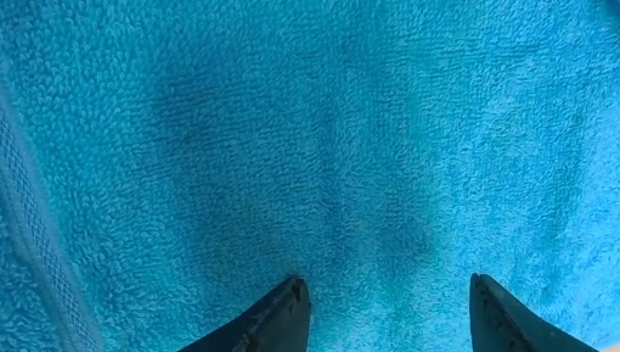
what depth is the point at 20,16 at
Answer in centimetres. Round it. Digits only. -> 11
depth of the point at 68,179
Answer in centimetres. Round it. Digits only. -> 12
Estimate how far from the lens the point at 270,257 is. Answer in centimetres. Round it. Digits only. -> 15
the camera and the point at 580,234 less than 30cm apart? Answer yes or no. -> yes
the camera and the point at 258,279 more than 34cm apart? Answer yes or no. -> no
